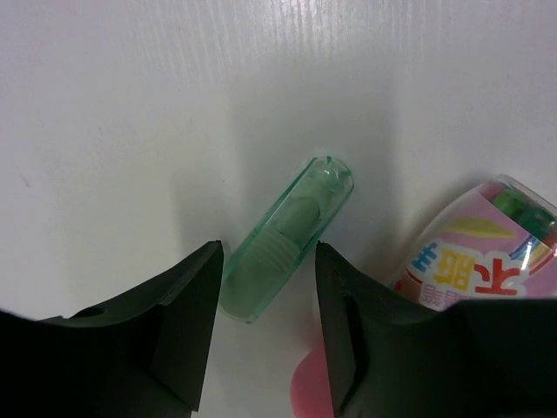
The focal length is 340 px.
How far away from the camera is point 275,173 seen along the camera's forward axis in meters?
0.142

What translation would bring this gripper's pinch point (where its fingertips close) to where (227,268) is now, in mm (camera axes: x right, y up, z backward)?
(-18, -8, -4)

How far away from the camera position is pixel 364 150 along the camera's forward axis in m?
0.135

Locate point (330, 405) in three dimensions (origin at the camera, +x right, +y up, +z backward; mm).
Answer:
(19, -77, -134)

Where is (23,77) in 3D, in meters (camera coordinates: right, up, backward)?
(-0.104, 0.053, -0.136)

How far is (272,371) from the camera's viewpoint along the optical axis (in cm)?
18.1

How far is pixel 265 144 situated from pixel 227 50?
0.037 metres

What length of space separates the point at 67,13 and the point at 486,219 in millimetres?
166

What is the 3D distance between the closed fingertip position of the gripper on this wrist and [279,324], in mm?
44

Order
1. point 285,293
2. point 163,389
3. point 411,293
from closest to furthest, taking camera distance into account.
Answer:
point 163,389
point 411,293
point 285,293

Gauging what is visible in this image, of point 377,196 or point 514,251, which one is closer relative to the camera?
point 514,251

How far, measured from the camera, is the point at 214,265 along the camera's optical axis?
135 millimetres

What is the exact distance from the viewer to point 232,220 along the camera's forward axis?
0.495 ft

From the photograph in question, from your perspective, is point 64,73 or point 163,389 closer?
point 163,389

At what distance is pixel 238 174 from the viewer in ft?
0.469

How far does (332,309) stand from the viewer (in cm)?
10.3

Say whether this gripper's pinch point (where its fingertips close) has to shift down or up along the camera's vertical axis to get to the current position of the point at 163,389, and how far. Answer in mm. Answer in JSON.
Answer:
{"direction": "down", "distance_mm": 23}

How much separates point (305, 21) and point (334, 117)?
0.035 meters

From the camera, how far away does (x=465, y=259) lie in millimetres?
111

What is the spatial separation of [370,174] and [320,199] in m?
0.023

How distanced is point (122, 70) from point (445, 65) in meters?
0.122

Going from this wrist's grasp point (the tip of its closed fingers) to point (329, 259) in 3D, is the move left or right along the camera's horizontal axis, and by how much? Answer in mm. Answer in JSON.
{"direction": "right", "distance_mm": 23}

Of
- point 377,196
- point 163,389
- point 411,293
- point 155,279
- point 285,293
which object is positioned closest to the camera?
point 163,389

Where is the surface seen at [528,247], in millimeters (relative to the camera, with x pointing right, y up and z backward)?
(75, -12, -103)

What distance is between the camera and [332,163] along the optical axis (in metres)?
0.136

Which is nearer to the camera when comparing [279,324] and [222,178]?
[222,178]

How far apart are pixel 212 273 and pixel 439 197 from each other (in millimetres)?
97
